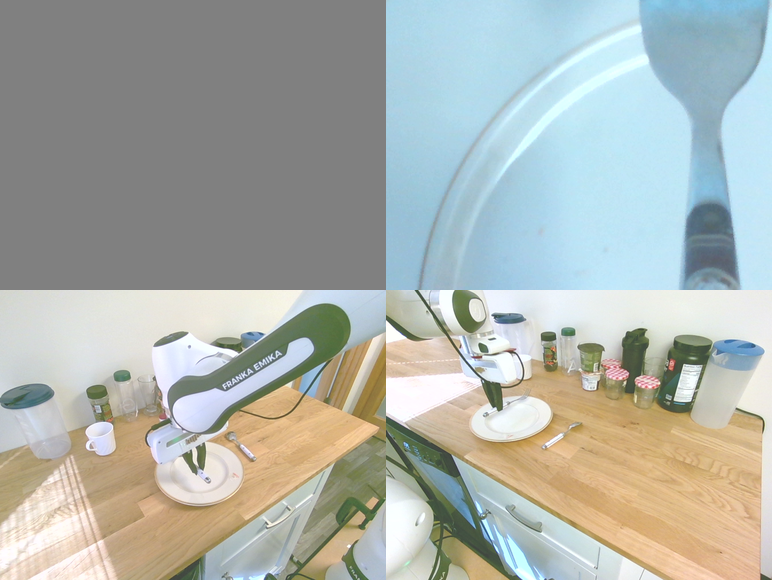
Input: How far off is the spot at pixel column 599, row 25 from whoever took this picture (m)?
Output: ~0.181 m
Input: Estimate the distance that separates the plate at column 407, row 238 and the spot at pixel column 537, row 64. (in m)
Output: ~0.055 m
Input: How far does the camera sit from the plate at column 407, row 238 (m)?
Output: ~0.171 m
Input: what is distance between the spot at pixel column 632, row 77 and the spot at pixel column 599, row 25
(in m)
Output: ~0.016 m
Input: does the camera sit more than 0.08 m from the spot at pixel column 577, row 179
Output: yes
